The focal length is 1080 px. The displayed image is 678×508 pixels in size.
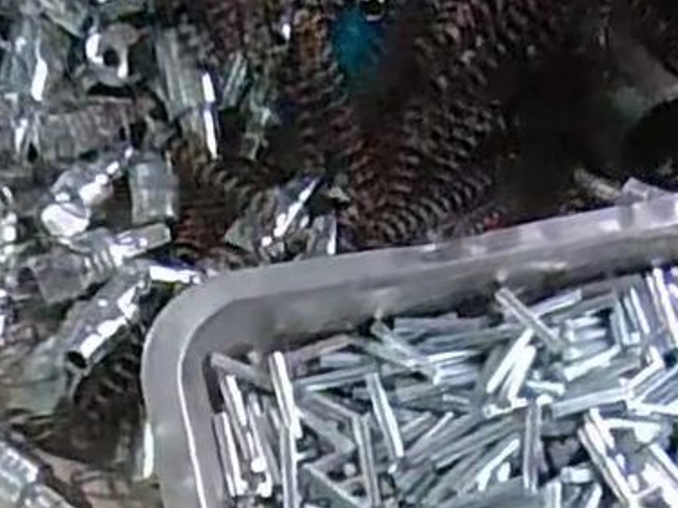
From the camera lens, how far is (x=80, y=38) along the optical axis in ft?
1.382

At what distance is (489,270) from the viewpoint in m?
0.360

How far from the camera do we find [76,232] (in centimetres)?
39.6

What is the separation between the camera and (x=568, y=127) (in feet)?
1.479

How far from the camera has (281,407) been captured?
339 mm

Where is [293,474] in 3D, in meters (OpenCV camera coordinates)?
(-0.014, 0.069, 0.330)

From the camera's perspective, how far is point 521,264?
363mm

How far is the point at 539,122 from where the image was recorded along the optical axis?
1.487 ft

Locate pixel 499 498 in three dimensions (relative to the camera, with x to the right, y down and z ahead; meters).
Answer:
(0.049, 0.075, 0.328)

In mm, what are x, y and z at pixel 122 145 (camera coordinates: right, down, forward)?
(-84, -41, 420)

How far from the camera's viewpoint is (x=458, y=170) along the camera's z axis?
40.9 cm

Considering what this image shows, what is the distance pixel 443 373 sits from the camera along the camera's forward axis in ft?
1.140
